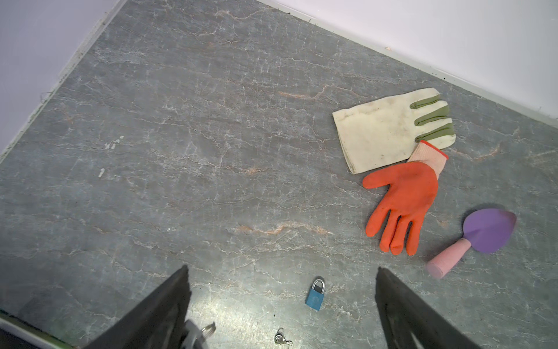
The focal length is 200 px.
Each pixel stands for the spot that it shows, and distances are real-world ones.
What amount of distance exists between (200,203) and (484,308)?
1.768 feet

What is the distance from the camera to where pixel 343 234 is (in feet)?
1.183

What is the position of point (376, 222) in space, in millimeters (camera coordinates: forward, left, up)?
(354, -171, -92)

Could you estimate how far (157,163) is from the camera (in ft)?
1.208

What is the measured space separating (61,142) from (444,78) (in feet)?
2.686

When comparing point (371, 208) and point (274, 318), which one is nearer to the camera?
point (274, 318)

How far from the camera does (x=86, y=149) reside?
0.365 m

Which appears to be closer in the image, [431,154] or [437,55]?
[431,154]

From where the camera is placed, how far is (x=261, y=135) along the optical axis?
1.293ft

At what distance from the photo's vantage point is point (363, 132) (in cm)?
40.3

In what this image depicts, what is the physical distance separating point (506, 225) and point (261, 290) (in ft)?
1.542

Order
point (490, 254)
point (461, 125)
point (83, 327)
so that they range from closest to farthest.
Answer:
point (83, 327) → point (490, 254) → point (461, 125)

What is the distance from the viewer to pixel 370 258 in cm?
35.5

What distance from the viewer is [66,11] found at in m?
0.389

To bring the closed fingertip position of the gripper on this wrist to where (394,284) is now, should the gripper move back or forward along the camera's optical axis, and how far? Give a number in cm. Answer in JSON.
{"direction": "back", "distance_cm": 1.7}

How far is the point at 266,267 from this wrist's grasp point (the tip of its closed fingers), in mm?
271

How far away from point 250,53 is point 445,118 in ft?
1.441

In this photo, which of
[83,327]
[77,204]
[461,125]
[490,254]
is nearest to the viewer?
[83,327]

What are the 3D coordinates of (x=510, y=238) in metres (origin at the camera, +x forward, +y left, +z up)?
(0.381, -0.445, -0.130)

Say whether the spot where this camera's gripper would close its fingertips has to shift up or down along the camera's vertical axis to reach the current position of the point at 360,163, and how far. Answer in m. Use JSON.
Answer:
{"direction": "up", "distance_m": 0.058}

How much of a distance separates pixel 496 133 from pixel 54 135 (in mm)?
908

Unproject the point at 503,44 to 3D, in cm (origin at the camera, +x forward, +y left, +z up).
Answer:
(39.0, -44.2, 23.0)

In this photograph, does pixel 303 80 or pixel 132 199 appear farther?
pixel 303 80

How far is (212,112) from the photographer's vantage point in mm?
399

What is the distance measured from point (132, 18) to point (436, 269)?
30.14 inches

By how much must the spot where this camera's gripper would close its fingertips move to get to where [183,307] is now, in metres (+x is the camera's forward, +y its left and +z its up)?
(0.003, 0.048, -0.015)

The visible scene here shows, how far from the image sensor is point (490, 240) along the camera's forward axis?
367 millimetres
